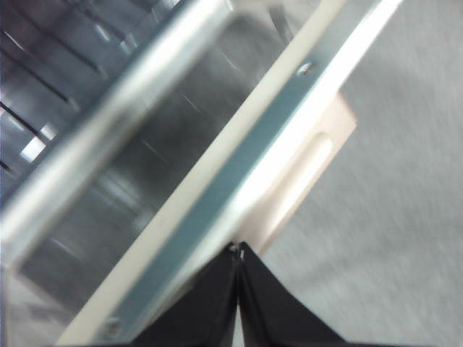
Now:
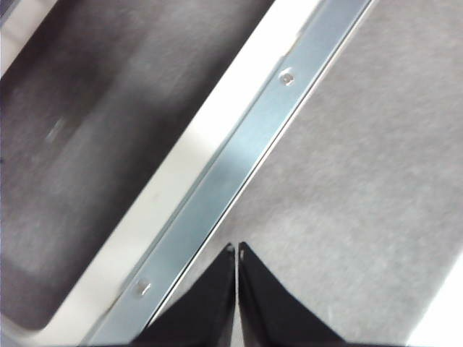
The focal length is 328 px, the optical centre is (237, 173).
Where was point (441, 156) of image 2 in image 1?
out of view
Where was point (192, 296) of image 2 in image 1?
on the gripper
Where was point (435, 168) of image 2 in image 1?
out of view
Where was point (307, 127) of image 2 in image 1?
[366, 213]
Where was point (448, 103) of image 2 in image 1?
out of view
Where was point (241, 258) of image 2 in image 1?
on the gripper
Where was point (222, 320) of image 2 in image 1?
on the gripper
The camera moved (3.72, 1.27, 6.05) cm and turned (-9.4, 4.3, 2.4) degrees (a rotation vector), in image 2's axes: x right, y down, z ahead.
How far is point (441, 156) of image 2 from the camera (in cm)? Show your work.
Same point in image 1: out of view, so can't triangulate
Depth by eye ~ 20.1 cm
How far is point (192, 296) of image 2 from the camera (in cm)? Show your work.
Same point in image 1: it moves with the camera, so can't triangulate
Depth by eye ~ 8.3 cm
